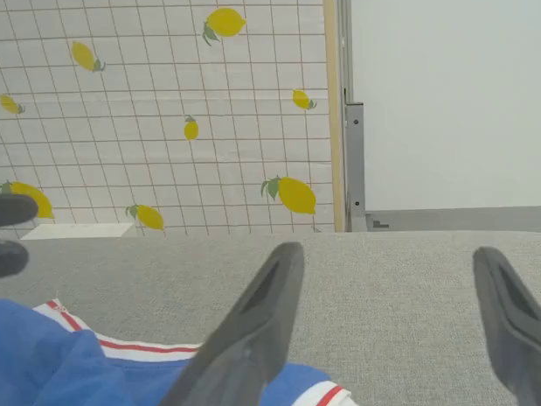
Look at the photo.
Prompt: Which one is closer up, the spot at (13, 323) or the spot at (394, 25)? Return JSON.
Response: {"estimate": "spot at (13, 323)"}

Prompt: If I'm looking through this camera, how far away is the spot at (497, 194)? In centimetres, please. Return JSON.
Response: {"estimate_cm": 106.9}

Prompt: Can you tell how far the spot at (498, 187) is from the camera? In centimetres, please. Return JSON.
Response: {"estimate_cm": 106.0}

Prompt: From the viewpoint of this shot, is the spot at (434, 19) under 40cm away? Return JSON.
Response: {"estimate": false}

